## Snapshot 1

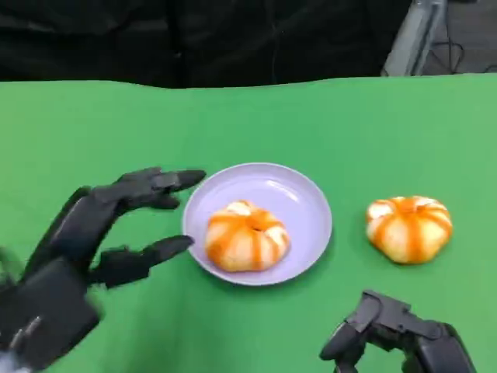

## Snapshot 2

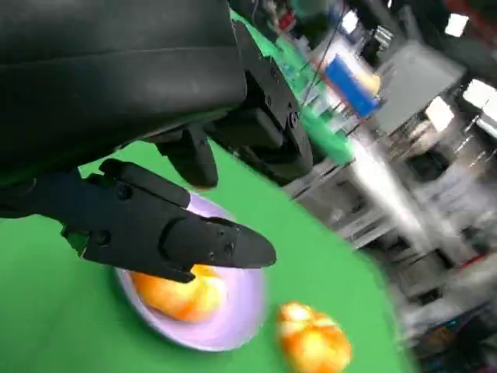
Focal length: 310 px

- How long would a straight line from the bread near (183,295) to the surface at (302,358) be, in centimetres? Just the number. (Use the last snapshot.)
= 17.6
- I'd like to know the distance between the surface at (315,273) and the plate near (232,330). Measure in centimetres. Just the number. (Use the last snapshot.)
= 25.7
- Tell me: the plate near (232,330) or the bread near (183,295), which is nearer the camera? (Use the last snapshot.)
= bread
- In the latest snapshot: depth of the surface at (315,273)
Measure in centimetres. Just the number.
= 54.6
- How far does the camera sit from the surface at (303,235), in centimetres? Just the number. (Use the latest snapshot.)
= 60.6
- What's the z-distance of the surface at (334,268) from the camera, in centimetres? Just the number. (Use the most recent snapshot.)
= 60.6
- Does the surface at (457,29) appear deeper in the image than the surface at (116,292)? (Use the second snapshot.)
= Yes
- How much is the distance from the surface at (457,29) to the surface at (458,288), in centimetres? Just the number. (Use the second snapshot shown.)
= 379.9
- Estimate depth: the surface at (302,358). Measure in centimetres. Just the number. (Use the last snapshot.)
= 35.7
